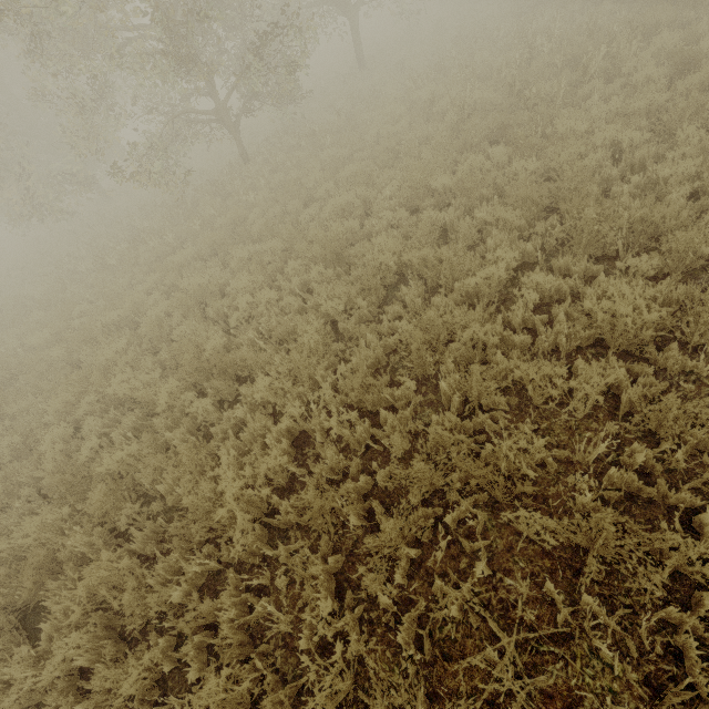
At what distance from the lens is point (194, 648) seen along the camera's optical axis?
3387mm

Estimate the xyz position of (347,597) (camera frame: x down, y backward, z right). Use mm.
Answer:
(2193, -3197, -65)

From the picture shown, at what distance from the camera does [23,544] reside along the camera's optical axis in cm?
470

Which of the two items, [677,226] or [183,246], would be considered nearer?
[677,226]

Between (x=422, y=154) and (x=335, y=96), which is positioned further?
(x=335, y=96)

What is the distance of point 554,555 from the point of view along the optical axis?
9.88 feet

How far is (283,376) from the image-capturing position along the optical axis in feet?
17.2

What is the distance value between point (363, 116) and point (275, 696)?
1406 centimetres

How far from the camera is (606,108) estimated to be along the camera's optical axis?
261 inches

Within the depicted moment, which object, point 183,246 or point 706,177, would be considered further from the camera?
point 183,246

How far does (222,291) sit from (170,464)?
14.7 ft

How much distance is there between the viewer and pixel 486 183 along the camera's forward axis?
6445 millimetres

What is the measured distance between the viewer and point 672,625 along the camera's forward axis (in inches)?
99.3

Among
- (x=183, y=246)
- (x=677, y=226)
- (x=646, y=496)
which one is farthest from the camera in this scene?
(x=183, y=246)

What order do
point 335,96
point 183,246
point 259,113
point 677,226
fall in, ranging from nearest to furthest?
point 677,226 → point 183,246 → point 335,96 → point 259,113

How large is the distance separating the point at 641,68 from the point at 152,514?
12.1m

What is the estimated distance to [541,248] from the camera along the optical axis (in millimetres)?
5469

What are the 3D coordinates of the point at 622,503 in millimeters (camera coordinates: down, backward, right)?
(1293, -3076, 2322)

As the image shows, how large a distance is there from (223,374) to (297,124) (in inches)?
528

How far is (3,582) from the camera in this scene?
462cm

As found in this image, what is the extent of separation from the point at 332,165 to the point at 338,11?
11.2m

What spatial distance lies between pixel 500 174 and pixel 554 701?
7239 millimetres
